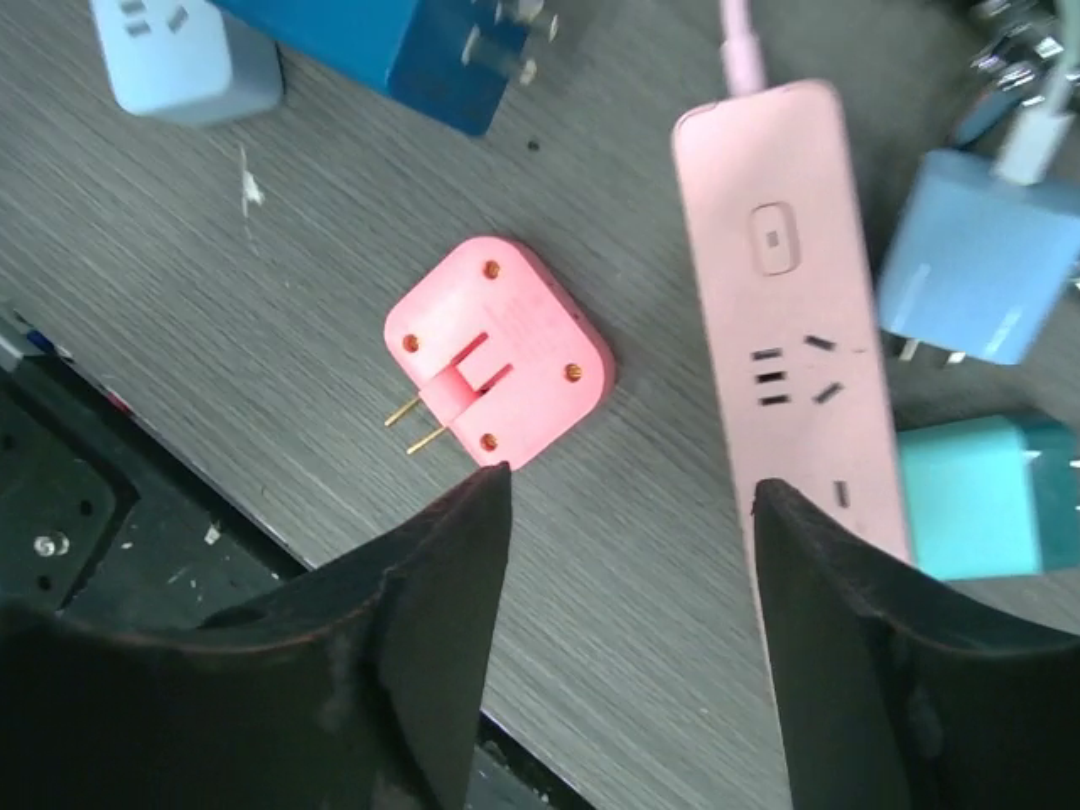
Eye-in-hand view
(1) width of the blue charger?
[A] 0.009 m
[B] 0.042 m
[C] 0.020 m
[D] 0.088 m
Solution: [B]
(2) distance from camera to the pink power strip?
[A] 0.342 m
[B] 0.195 m
Solution: [B]
(3) Which one is closer up, the table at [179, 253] or the pink plug at [495, 351]?
[A] the pink plug
[B] the table
Solution: [A]
(4) How far does the camera sit from the teal plug at [988, 498]?
[A] 0.194 m
[B] 0.095 m
Solution: [A]
(5) how far away is the blue charger from the camera in this shot
[A] 0.113 m
[B] 0.176 m
Solution: [B]
